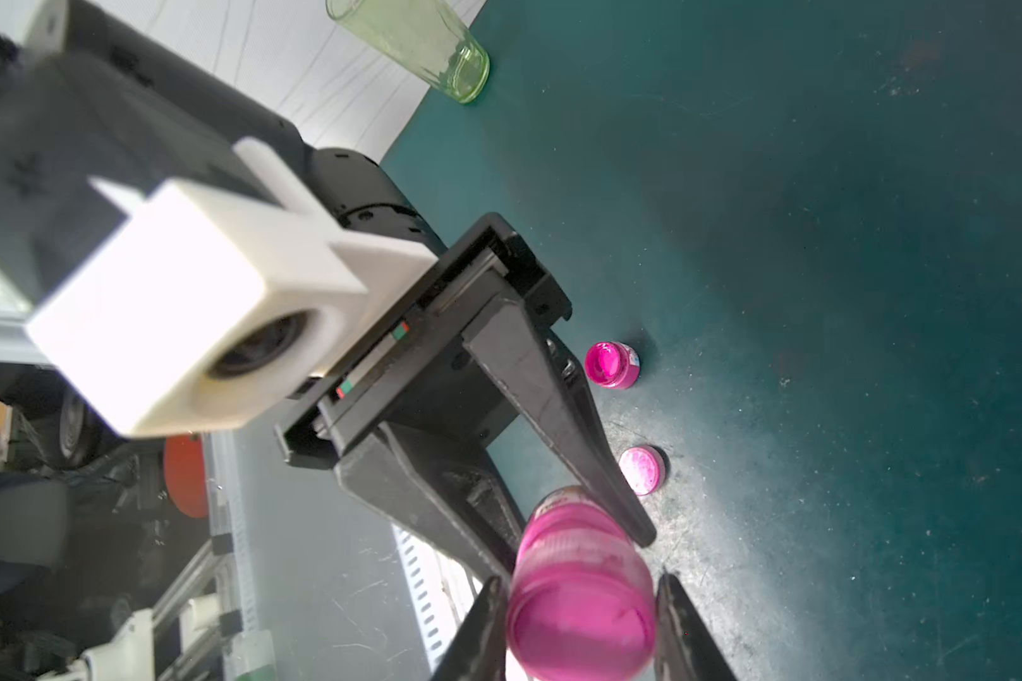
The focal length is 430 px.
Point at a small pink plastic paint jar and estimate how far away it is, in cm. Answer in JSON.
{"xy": [579, 616], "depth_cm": 8.5}
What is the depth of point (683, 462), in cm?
30.4
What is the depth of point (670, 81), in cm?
34.9
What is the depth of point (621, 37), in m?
0.38
